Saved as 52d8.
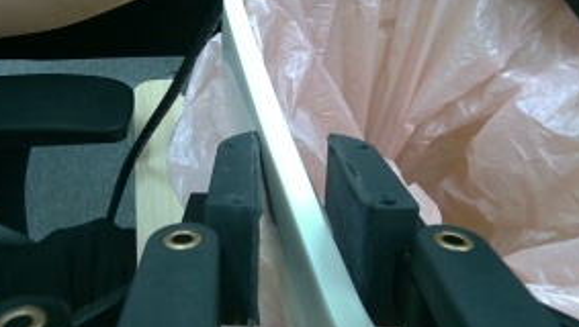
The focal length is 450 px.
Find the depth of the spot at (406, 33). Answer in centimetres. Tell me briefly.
19.7 cm, roughly.

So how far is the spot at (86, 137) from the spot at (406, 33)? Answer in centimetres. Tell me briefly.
Straight line: 33.8 cm.

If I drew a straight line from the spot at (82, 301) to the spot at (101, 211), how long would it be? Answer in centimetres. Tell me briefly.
Straight line: 76.6 cm.

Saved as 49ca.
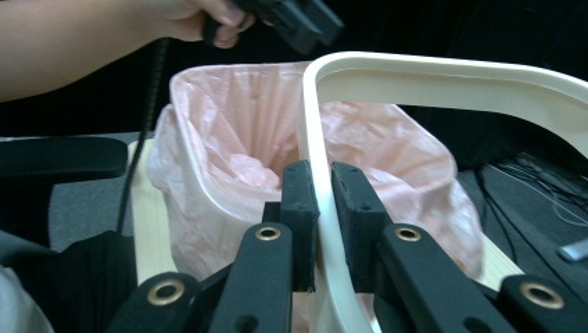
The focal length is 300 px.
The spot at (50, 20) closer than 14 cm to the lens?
no

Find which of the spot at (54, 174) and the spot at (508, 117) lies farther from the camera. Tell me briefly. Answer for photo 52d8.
The spot at (54, 174) lies farther out.

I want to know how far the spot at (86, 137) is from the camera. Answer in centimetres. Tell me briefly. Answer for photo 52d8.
I'd say 42.2 cm.

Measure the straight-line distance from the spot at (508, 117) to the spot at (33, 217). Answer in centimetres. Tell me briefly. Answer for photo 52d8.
I'd say 119.1 cm.

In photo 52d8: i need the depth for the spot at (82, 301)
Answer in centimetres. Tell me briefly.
43.5 cm or so.

